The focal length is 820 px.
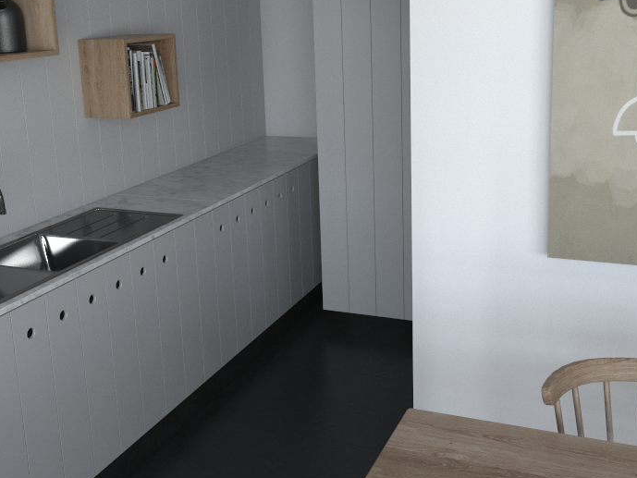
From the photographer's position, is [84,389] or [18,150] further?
[18,150]

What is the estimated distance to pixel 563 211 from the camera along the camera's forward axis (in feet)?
8.39

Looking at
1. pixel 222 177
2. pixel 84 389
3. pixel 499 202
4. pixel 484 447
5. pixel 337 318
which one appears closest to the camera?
pixel 484 447

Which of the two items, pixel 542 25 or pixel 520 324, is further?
pixel 520 324

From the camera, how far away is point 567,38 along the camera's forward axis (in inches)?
94.5

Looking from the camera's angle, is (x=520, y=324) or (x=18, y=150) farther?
(x=18, y=150)

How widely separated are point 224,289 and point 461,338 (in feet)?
4.26

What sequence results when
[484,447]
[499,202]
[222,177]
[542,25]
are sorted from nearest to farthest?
1. [484,447]
2. [542,25]
3. [499,202]
4. [222,177]

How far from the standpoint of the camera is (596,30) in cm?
236

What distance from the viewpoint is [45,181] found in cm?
343

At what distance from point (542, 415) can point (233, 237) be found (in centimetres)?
163

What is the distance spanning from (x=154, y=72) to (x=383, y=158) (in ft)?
3.95

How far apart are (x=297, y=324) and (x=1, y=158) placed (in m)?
1.95

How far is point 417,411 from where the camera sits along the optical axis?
1.82 m

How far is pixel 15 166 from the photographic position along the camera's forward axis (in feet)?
10.7

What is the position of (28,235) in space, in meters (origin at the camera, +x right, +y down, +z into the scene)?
(-1.15, -0.02, 3.24)

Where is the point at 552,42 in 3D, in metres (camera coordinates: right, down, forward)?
(0.72, -0.60, 2.48)

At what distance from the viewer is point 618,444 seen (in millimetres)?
1665

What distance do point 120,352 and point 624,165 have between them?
1.89 metres

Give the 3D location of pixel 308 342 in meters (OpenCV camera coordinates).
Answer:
(-0.05, 0.54, 4.34)

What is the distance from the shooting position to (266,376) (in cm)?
398

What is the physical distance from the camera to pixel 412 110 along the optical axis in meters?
2.71

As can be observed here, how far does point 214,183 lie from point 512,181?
178 centimetres
